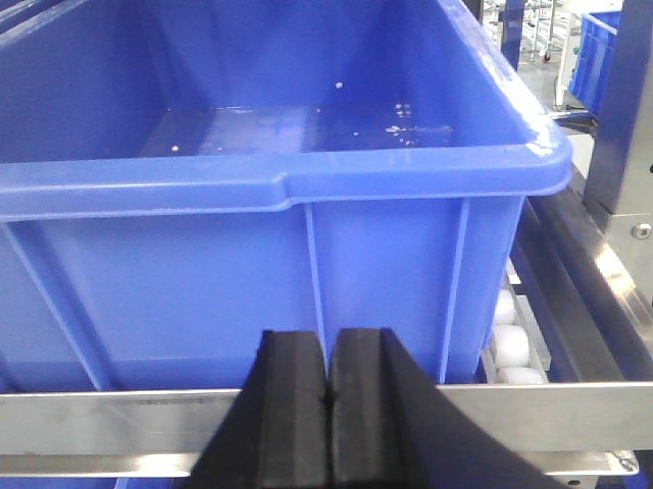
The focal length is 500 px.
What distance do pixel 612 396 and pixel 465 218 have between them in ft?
0.506

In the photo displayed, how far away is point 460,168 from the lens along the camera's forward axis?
0.197 m

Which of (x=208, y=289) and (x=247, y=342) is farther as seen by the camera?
(x=247, y=342)

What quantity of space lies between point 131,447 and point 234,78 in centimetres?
47.2

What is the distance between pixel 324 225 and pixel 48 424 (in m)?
0.224

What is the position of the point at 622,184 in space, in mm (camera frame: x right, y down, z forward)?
(215, -32, 369)

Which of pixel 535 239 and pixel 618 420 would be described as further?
pixel 535 239

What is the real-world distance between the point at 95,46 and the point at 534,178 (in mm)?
454

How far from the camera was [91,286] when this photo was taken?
0.256 metres

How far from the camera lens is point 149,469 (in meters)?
0.332

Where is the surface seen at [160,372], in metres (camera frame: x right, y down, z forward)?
(-0.098, 0.085, 0.299)

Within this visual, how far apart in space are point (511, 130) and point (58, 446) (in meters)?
0.324

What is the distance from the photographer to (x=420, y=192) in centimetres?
20.3

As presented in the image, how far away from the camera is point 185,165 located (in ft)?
0.678

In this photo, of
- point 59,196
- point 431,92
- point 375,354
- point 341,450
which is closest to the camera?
point 341,450

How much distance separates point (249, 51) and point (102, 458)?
0.479m

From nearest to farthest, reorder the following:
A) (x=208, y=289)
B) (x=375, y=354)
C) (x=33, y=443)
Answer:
(x=375, y=354)
(x=208, y=289)
(x=33, y=443)

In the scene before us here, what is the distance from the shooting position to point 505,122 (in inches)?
9.36

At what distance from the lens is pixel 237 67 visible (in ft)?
2.106

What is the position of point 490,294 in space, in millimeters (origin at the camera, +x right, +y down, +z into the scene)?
(85, 34, 262)

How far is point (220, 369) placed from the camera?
0.294 metres

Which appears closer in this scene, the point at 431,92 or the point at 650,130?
the point at 650,130

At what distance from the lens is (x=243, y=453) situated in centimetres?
7.4
